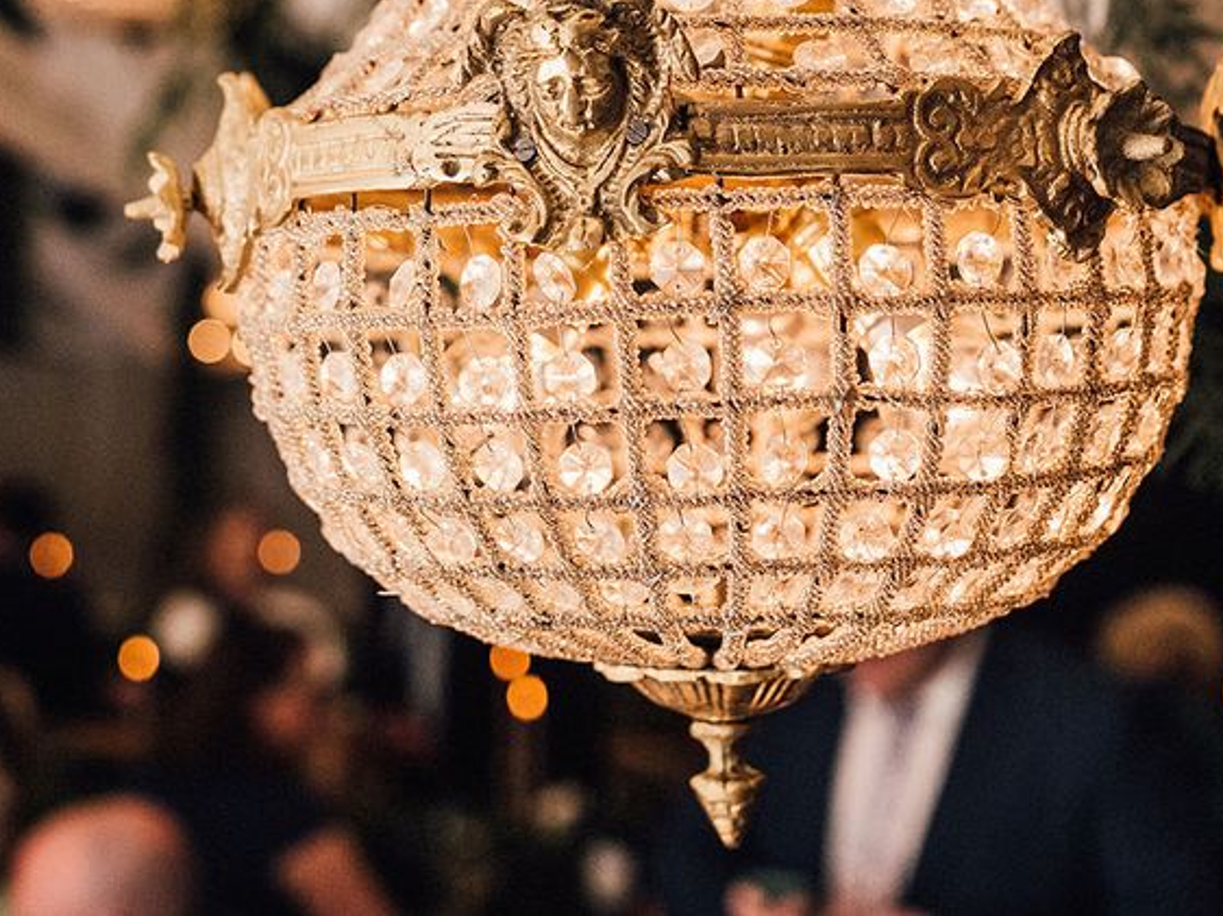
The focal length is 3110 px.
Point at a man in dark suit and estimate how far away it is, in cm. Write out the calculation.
Pixel: (956, 799)
Endpoints: (673, 817), (1195, 786)
Span in the image = √((1195 − 673)² + (817 − 786)²) = 523 px
Actual span ≈ 56.9 cm
Distance from the camera = focal length × actual span / span in the image = 3110 × 56.9 / 523 = 338.4 cm
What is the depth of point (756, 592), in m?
2.261
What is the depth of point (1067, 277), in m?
2.248
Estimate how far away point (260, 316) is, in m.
2.337
